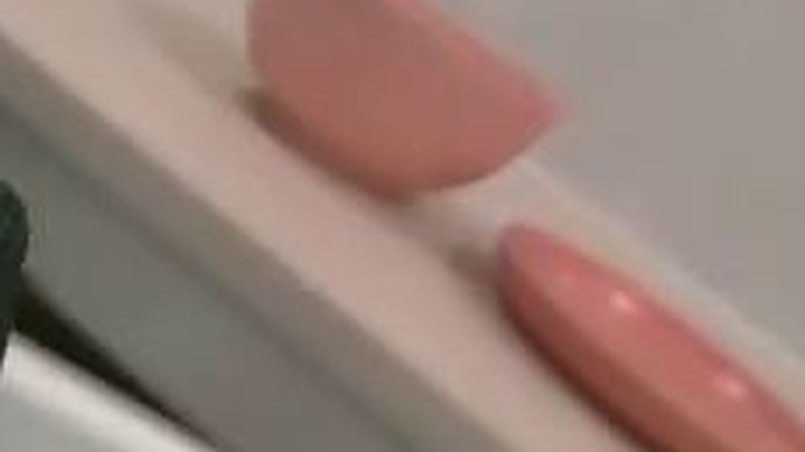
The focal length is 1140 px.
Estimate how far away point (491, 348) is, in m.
0.36
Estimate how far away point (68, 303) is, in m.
0.36
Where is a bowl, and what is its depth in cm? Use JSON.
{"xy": [386, 57], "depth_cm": 41.3}
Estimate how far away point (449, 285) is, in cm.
40.3
